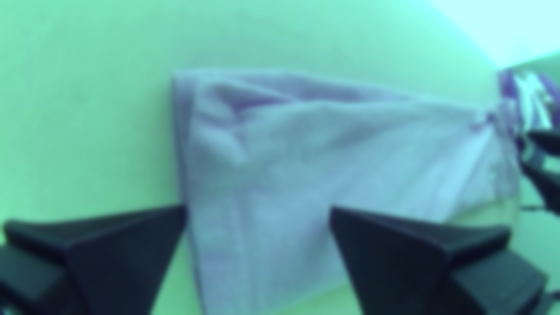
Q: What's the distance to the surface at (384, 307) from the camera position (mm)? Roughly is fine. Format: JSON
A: {"answer_mm": 66}
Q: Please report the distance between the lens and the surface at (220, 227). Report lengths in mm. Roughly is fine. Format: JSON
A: {"answer_mm": 113}
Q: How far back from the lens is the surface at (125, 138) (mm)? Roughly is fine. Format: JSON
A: {"answer_mm": 108}
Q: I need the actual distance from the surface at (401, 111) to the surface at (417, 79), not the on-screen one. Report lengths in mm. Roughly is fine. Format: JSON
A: {"answer_mm": 72}
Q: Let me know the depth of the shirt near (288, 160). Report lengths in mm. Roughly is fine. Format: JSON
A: {"answer_mm": 130}
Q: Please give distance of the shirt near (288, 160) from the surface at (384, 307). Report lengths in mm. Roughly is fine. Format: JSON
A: {"answer_mm": 87}
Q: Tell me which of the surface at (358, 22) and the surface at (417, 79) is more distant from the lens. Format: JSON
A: {"answer": "surface at (417, 79)"}
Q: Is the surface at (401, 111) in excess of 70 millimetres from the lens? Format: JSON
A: {"answer": true}
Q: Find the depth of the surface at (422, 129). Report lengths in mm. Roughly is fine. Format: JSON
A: {"answer_mm": 189}
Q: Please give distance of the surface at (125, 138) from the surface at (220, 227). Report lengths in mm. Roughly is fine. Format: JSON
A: {"answer_mm": 67}
